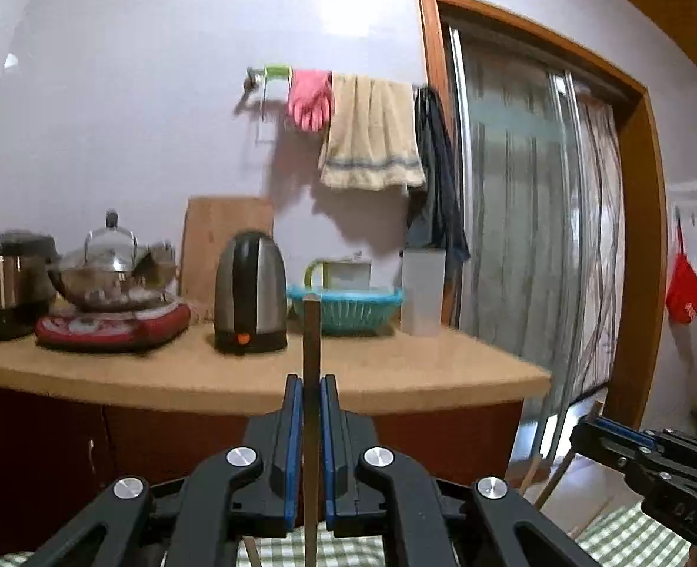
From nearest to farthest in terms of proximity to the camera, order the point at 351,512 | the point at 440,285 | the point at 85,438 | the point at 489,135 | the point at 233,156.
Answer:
the point at 351,512 → the point at 85,438 → the point at 440,285 → the point at 233,156 → the point at 489,135

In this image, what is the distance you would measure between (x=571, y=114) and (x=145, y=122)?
1767mm

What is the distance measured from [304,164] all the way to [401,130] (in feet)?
1.000

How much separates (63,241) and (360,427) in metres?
1.218

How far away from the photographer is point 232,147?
0.989m

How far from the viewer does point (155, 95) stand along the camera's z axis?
36.32 inches

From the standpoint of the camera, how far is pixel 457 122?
1228 mm

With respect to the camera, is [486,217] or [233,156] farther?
[486,217]

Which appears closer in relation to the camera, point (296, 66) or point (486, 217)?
point (296, 66)

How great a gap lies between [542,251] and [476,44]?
98.1cm

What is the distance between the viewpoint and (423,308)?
0.890 m

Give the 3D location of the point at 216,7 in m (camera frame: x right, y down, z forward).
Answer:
(-0.428, -0.976, 0.934)

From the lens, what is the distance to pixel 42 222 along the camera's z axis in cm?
86.5

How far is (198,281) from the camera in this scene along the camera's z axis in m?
0.935

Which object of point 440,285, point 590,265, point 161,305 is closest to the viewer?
point 161,305

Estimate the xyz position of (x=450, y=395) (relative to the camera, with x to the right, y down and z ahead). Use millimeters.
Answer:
(163, 173, 533)

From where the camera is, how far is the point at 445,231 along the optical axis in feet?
3.350

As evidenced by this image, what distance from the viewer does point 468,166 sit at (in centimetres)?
123.6

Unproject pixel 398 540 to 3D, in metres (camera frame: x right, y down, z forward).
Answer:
(0.010, 0.046, 0.054)

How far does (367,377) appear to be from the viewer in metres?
0.562

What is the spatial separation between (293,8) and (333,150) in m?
0.598

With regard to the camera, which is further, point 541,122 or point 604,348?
point 604,348

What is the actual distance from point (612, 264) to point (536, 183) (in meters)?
0.722
